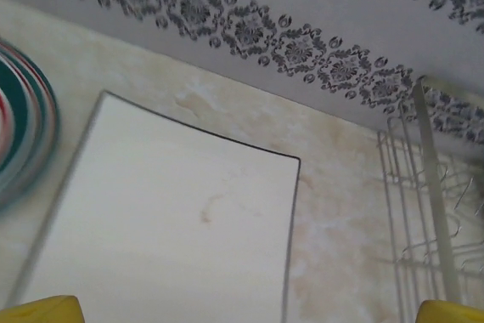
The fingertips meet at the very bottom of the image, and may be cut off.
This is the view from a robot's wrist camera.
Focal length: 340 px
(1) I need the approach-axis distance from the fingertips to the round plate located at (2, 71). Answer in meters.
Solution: 0.231 meters
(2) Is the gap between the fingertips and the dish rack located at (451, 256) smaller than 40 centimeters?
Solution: yes
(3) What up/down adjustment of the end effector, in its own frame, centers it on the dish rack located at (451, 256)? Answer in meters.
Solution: 0.098 meters down
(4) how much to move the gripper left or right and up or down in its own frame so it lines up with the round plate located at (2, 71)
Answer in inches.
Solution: 8.4 inches to the left; 1.6 inches up
